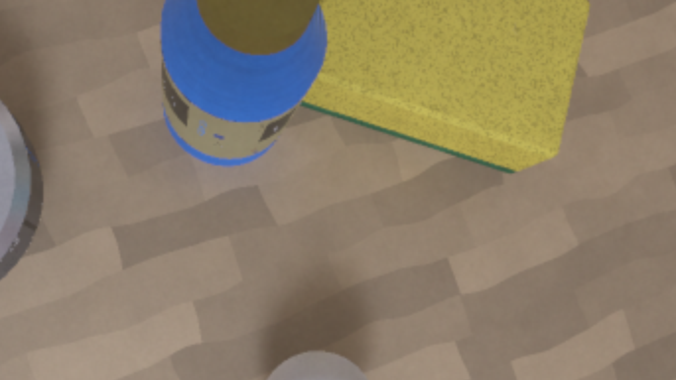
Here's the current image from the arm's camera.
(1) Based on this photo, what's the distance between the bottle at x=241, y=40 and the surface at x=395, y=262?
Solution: approx 14.4 cm
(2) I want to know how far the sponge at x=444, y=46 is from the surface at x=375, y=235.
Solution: They're about 7.9 cm apart.
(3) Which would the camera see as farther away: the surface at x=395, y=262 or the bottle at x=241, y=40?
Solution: That's the surface at x=395, y=262.
